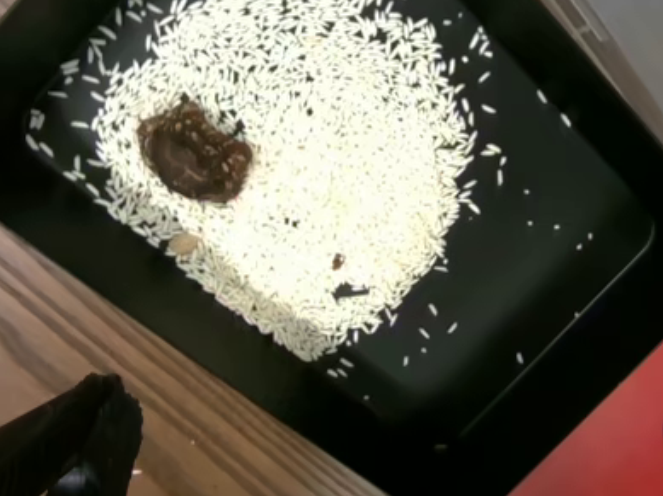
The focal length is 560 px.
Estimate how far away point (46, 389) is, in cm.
24.6
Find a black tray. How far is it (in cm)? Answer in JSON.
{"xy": [445, 425], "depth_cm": 28.2}
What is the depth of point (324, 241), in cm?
24.6
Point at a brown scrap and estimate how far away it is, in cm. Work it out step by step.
Location: (200, 157)
Endpoints: (167, 186), (214, 128)
Apparent size = √((214 - 167)² + (186 - 128)²) = 75 px
True size ≈ 2.9 cm
Depth = focal length × true size / apparent size = 560 × 2.9 / 75 = 21.7 cm
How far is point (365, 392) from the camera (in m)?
0.270
